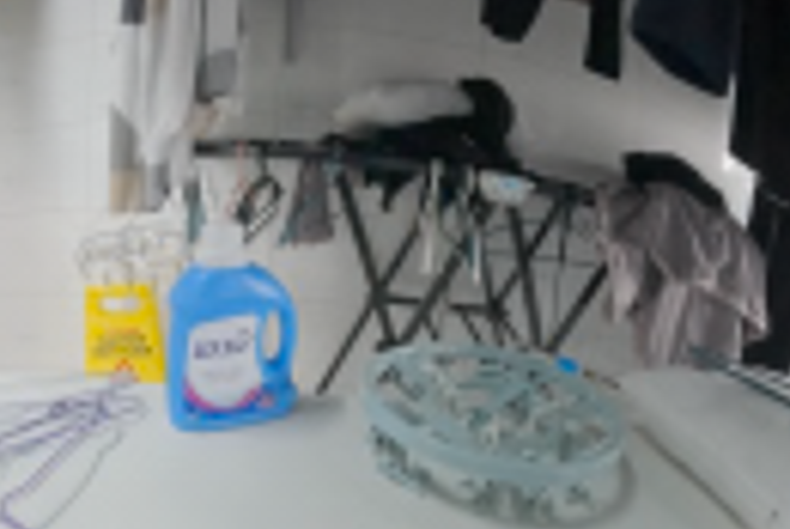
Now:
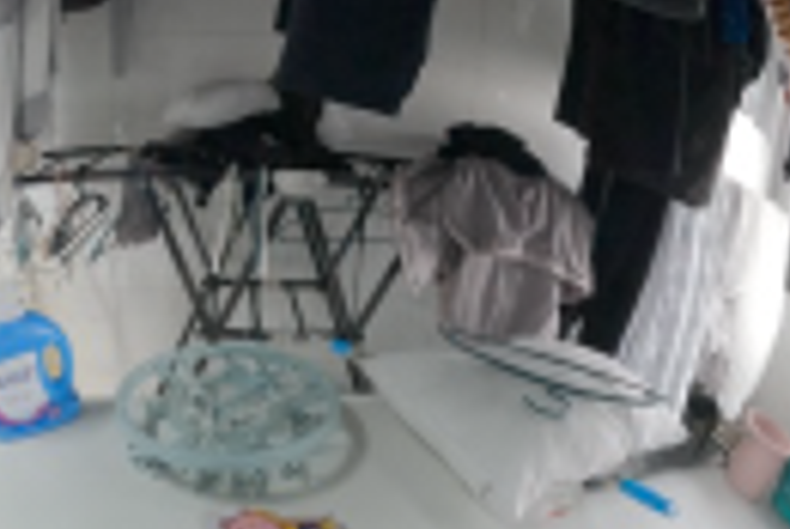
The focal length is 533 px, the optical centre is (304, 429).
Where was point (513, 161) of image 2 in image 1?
[697, 190]
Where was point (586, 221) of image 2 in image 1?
[759, 259]
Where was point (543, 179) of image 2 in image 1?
[724, 212]
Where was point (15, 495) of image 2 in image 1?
[220, 500]
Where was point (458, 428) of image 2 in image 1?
[743, 451]
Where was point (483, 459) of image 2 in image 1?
[770, 484]
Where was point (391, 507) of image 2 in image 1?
out of view
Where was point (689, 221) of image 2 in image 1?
out of view
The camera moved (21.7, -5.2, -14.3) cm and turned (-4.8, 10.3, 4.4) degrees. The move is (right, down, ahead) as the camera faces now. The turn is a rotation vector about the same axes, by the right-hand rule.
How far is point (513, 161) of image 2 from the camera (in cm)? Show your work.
Match in image 1: (697, 190)
Lens distortion: too large to triangulate
Depth by eye ≈ 123.2 cm
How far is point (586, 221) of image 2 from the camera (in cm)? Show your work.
Match in image 1: (759, 259)
Lens distortion: too large to triangulate
Depth by eye ≈ 126.4 cm
